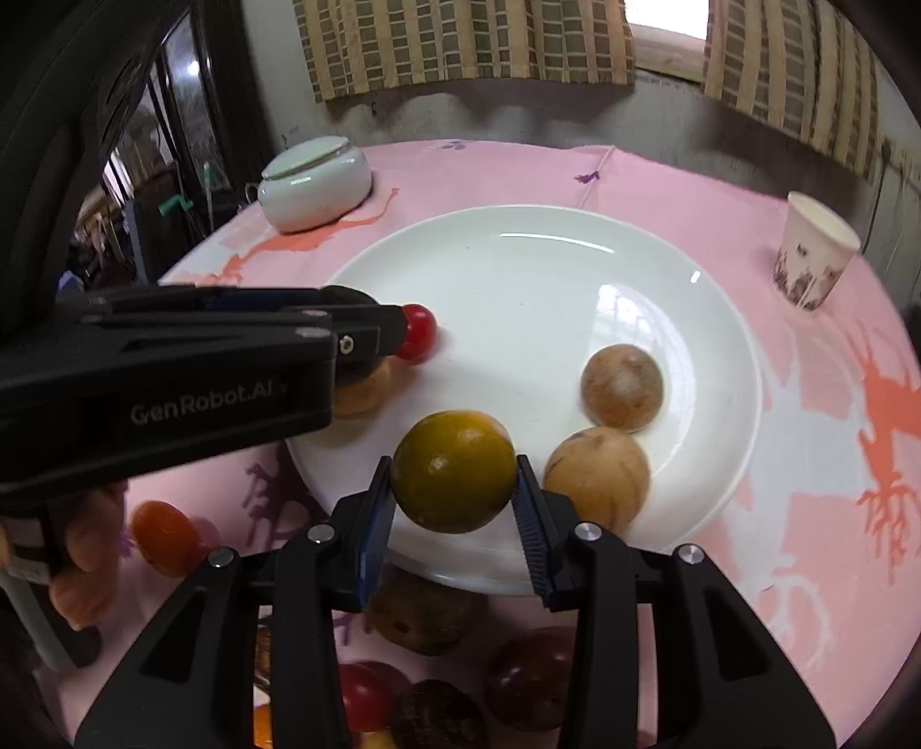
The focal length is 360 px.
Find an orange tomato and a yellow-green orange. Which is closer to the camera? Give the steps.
Orange tomato: at (180, 555), depth ≈ 12.2 cm
Yellow-green orange: at (452, 474), depth ≈ 9.4 cm
Compare the depths: 9.4 < 12.2
Closer: yellow-green orange
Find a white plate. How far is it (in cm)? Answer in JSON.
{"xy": [525, 290], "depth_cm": 22.5}
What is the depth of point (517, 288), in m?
0.23
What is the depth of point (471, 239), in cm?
25.0
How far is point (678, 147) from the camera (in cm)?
59.1
